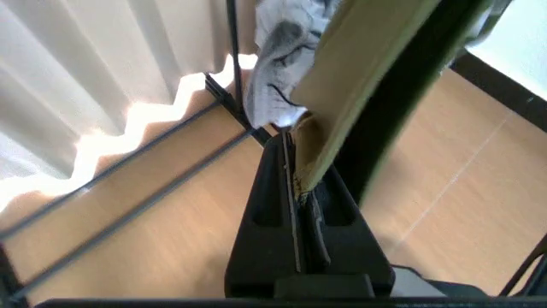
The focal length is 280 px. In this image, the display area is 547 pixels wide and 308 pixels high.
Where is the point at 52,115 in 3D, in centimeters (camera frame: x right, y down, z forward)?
(-55.5, -9.2, 70.9)

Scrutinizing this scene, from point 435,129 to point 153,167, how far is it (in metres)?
0.988

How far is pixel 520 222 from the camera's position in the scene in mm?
863

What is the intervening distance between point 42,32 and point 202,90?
0.485 meters

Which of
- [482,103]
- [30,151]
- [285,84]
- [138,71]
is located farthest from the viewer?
[482,103]

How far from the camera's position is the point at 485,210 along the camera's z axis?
2.875 feet

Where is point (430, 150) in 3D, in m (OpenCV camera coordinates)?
(0.556, -0.005, 0.975)

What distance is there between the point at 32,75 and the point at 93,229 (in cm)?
40.8

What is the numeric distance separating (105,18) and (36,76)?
0.656ft

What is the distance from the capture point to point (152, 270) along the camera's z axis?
716 millimetres

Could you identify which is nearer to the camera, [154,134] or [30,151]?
[30,151]

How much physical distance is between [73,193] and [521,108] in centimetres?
159.7

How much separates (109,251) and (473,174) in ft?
3.752

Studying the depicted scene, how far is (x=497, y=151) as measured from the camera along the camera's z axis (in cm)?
99.0

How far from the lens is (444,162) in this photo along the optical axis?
953 millimetres

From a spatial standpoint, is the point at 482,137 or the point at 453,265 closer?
the point at 453,265

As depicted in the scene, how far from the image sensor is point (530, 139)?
1.025 metres

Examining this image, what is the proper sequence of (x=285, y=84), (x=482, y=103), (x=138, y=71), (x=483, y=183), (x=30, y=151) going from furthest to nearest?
(x=482, y=103), (x=483, y=183), (x=138, y=71), (x=30, y=151), (x=285, y=84)

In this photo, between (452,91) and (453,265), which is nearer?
(453,265)

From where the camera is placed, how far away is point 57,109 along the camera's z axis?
0.711 m

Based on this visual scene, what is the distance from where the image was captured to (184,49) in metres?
0.846

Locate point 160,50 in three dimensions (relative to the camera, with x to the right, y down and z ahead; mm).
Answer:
(-309, -281, 781)

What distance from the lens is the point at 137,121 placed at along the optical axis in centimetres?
90.2
